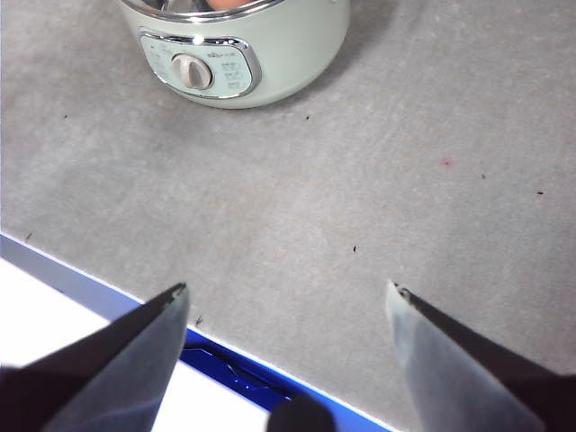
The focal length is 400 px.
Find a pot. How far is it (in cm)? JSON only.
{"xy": [288, 49], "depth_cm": 39.1}
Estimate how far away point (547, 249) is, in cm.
36.7
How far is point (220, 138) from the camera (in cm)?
45.9
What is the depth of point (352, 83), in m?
0.470
